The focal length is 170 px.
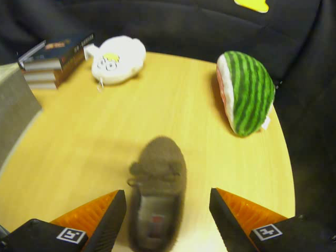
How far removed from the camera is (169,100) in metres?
0.455

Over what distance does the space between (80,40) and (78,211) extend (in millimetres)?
613

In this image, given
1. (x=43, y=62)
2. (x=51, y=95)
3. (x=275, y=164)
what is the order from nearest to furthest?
(x=275, y=164) < (x=43, y=62) < (x=51, y=95)

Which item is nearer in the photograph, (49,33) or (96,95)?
(96,95)

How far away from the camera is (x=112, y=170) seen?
310 millimetres

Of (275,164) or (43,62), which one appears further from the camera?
(43,62)

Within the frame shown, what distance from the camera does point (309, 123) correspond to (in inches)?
25.17

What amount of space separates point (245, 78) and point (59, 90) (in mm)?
551

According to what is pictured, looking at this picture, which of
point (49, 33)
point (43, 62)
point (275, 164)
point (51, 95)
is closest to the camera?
point (275, 164)

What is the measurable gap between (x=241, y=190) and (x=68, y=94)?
0.544 metres

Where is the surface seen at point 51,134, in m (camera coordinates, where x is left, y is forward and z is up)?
(0.290, 0.358, -0.024)

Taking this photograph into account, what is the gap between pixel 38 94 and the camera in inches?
17.97

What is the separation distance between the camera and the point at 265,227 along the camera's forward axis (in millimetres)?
67

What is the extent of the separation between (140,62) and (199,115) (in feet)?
0.816

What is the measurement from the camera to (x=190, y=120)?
40.8 centimetres

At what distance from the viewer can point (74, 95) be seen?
457 millimetres

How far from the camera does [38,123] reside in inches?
14.84

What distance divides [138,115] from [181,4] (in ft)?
1.919

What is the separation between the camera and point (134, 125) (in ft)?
1.279

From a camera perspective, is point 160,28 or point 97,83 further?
point 160,28

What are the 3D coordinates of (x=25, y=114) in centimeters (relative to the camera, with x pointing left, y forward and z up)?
(36.7, 33.1, 3.4)

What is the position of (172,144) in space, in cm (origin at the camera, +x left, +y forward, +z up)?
(-0.8, 30.5, -3.8)

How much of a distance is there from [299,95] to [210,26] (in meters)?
0.601
